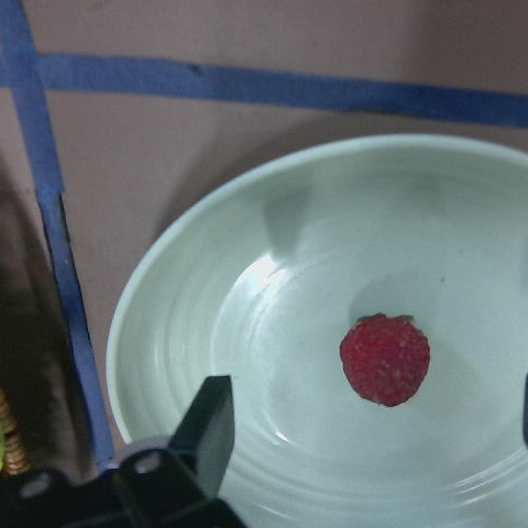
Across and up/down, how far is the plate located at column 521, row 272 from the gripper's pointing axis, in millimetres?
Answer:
49 millimetres right, 31 millimetres up
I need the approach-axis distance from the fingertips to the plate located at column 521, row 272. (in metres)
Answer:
About 0.024 metres
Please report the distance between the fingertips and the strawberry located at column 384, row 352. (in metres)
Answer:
About 0.013 metres
